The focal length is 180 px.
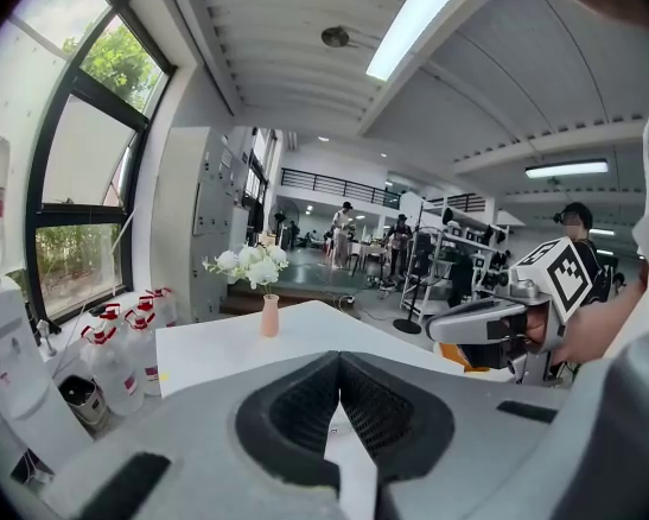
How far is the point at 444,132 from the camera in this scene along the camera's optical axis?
1.961 meters

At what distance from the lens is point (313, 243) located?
4.592m

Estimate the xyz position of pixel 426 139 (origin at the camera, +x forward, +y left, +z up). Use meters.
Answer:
(2.268, -1.574, 1.922)

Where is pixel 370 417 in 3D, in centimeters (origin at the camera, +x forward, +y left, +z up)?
(6.6, -2.1, -7.4)

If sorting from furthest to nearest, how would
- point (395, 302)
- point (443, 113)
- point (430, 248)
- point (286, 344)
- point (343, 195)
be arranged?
point (343, 195), point (395, 302), point (430, 248), point (443, 113), point (286, 344)

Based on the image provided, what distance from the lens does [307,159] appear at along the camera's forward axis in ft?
13.837

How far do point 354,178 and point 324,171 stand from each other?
775mm

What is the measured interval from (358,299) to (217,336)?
8.620 feet

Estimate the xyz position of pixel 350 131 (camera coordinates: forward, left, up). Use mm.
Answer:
(2372, -369, 1959)

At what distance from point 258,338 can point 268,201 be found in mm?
4530

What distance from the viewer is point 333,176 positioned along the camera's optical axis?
4.307 m

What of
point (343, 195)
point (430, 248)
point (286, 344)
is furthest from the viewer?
point (343, 195)

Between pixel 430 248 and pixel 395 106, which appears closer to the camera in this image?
pixel 395 106

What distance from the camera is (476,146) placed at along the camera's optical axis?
6.429 feet

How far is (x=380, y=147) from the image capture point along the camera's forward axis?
250.8cm

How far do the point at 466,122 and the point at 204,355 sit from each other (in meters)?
3.199

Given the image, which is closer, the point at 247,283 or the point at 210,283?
the point at 210,283

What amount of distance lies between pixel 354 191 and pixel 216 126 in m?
3.334

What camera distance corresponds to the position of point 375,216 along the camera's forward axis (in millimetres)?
4491

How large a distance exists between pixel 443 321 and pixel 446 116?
2797 mm

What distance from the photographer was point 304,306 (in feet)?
2.731

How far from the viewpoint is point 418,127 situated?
6.721 ft

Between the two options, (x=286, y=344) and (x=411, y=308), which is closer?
(x=286, y=344)
